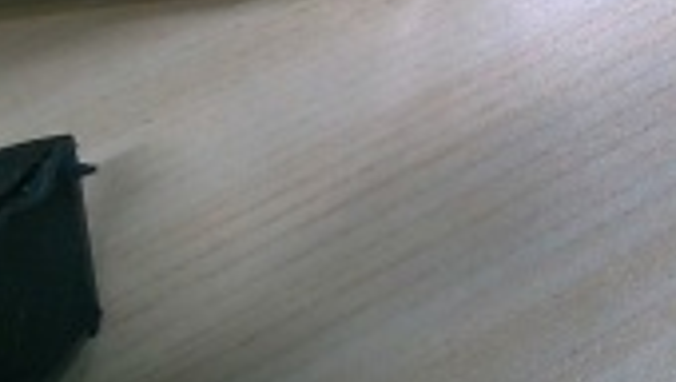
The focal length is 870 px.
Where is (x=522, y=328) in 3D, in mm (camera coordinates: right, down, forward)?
(21, 16, 98)

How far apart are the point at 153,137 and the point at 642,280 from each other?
0.06 meters

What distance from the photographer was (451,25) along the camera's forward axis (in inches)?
4.47

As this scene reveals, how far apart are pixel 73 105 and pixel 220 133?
2.0 cm

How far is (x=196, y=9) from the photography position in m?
0.12

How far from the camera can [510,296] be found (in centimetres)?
10.0

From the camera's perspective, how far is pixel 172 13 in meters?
0.12

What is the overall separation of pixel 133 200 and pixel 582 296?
0.06m

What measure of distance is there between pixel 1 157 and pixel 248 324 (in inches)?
1.30

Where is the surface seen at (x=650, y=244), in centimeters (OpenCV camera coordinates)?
(3.7, 0.6, 10.0)

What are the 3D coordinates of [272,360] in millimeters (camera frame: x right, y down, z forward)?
(-7, 19, 100)

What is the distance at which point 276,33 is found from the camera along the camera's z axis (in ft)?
0.38

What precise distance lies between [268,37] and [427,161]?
28 millimetres

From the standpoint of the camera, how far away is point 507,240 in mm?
102

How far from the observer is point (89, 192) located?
11.0cm

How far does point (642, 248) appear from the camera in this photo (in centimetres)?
10.0

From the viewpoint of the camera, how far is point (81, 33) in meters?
0.12
